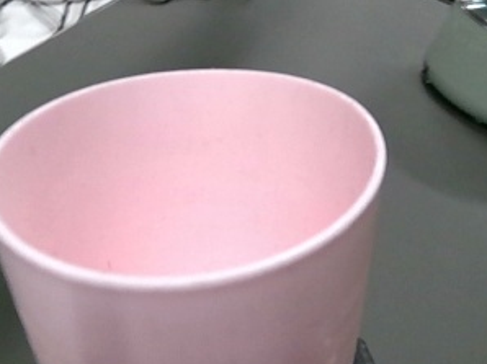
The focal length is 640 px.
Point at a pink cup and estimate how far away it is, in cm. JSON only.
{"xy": [180, 216], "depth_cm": 15.5}
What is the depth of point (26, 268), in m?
0.092
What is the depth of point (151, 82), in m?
0.143
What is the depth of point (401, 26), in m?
1.186
